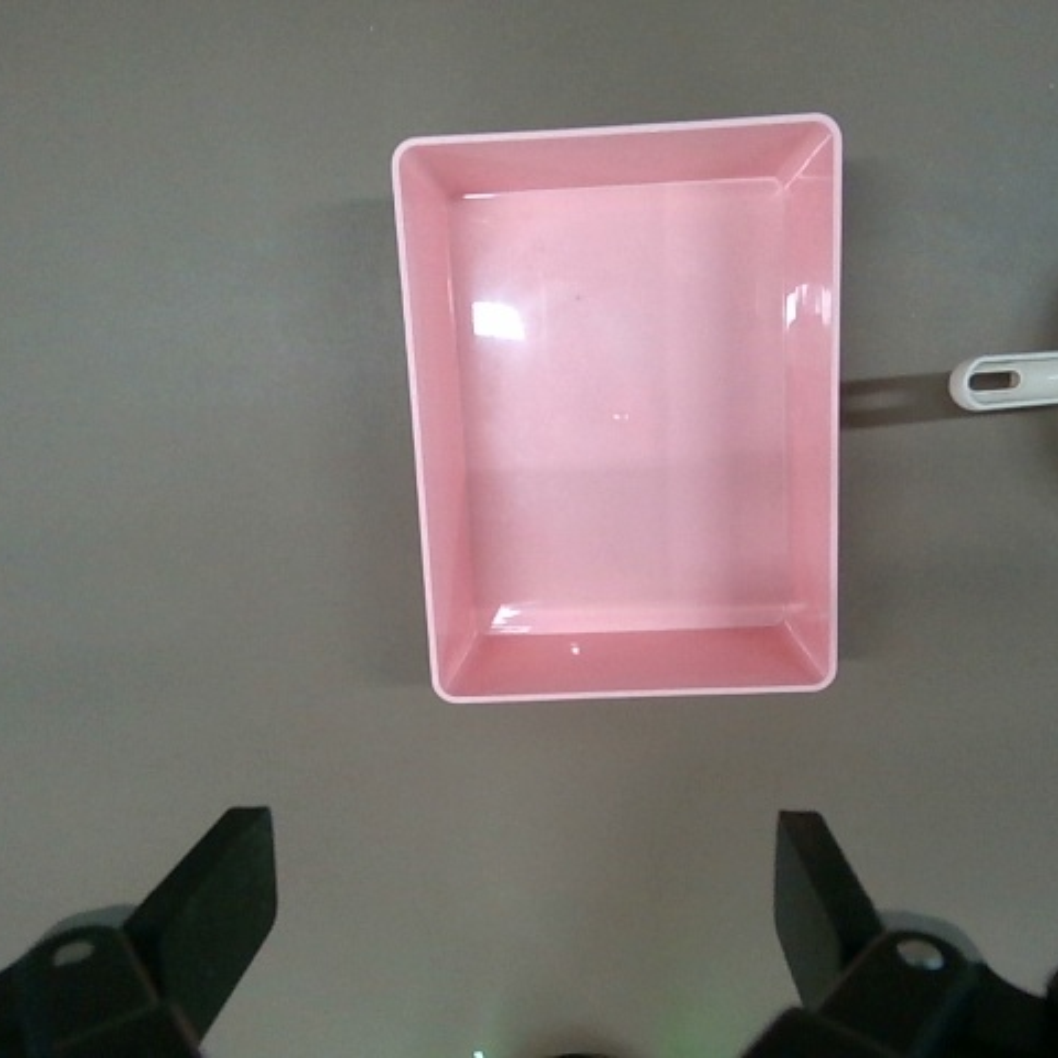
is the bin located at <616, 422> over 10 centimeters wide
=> yes
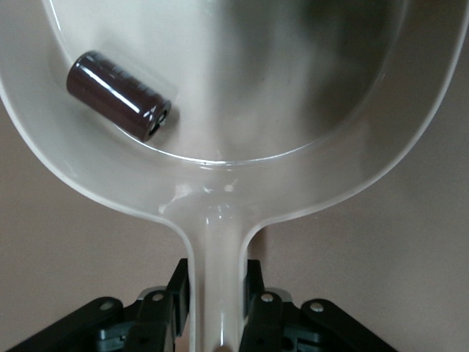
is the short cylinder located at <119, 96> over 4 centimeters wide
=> no
